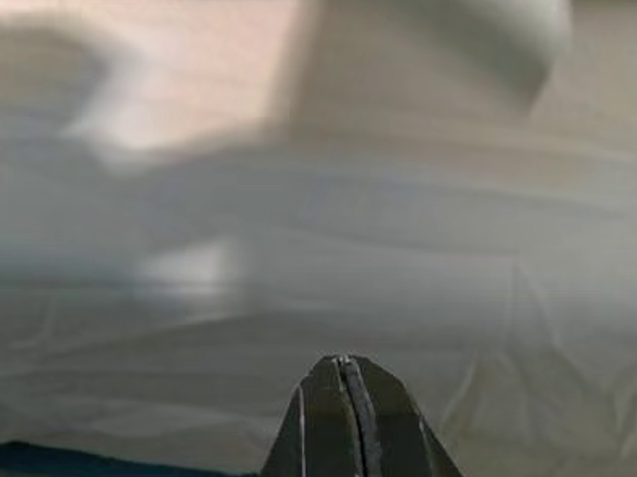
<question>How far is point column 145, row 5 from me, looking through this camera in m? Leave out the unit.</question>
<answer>0.226</answer>
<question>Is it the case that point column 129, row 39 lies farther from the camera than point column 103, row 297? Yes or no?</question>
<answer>Yes</answer>
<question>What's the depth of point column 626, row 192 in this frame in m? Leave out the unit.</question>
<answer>0.209</answer>
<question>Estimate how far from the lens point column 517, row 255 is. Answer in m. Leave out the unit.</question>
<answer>0.198</answer>
